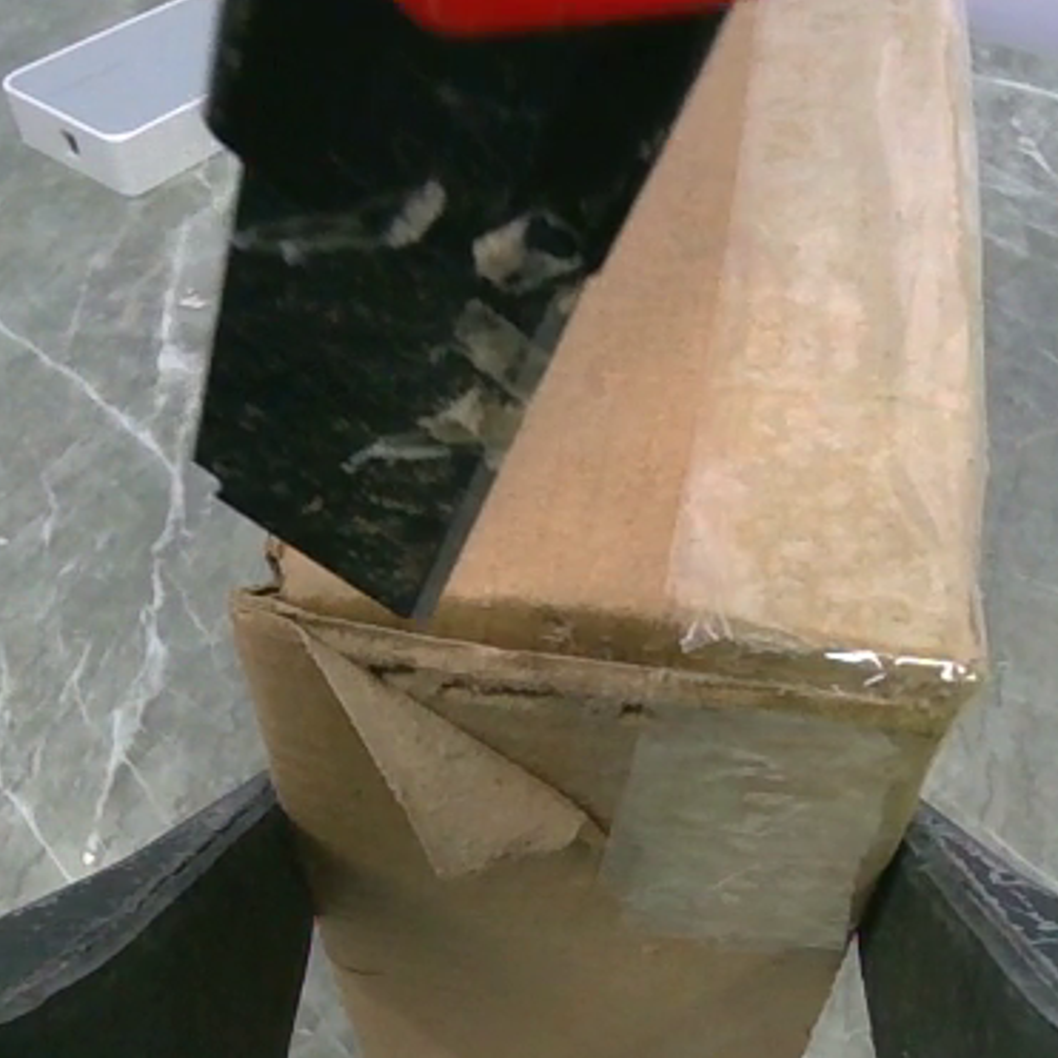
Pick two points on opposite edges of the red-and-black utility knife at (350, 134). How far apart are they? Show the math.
Actual span: about 2.0 cm
Endpoints: (218, 56), (589, 275)
Span in pixels = sqrt((589 - 218)^2 + (275 - 56)^2) = 431 px
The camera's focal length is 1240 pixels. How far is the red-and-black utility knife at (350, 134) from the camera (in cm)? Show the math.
Distance from the camera = focal length * actual span / span in pixels = 1240 * 2.0 / 431 = 5.8 cm
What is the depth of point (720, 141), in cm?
13.4
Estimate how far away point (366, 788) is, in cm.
11.6
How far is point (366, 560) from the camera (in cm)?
8.1
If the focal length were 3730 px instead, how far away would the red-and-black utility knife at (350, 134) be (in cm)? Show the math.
Distance from the camera = focal length * actual span / span in pixels = 3730 * 2.0 / 431 = 17.3 cm
